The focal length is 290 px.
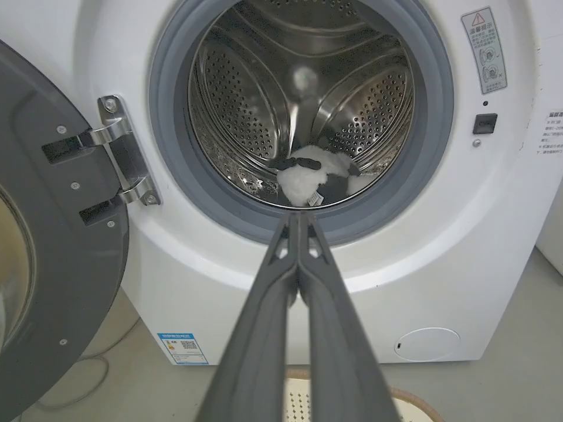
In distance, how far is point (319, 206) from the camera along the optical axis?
1.577ft

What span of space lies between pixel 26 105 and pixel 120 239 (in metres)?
0.17

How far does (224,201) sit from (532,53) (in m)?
0.39

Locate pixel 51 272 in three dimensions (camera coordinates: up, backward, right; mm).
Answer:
(-66, -322, -248)

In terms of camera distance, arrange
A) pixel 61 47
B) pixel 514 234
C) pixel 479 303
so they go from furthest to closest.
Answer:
1. pixel 479 303
2. pixel 514 234
3. pixel 61 47

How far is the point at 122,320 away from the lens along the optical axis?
0.78 meters

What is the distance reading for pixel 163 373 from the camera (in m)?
0.64

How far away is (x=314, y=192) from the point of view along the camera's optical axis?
0.56m

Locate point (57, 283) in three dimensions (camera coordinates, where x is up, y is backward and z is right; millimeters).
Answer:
(-81, -329, -247)

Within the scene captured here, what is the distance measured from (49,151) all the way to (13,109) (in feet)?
0.16

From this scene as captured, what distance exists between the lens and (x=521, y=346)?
541mm

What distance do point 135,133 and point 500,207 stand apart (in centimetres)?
45.1

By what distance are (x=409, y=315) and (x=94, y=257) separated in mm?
453

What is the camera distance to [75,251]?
0.33 metres

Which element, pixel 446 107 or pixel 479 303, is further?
pixel 479 303

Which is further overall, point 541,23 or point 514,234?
point 514,234

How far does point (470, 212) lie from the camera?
13.74 inches

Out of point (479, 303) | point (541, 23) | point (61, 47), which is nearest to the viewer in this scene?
point (541, 23)

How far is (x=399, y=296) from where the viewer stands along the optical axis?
1.413 feet

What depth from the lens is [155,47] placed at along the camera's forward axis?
298 millimetres

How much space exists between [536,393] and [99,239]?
746 mm

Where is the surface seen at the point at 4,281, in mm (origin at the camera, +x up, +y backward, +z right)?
(-63, -265, -248)
